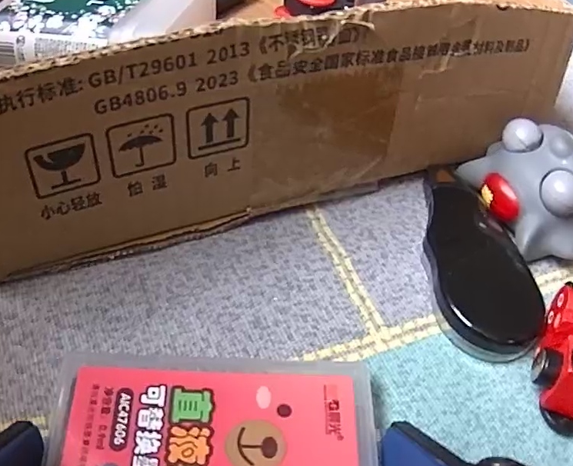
Find the distance between the red-labelled plastic case at (x=208, y=454) and the camera.
5.4 in
Find the distance between the spot at (x=138, y=203) and the camera.
7.1 in
Find the distance between the torn cardboard box at (x=220, y=139) and the camera.
6.9 in
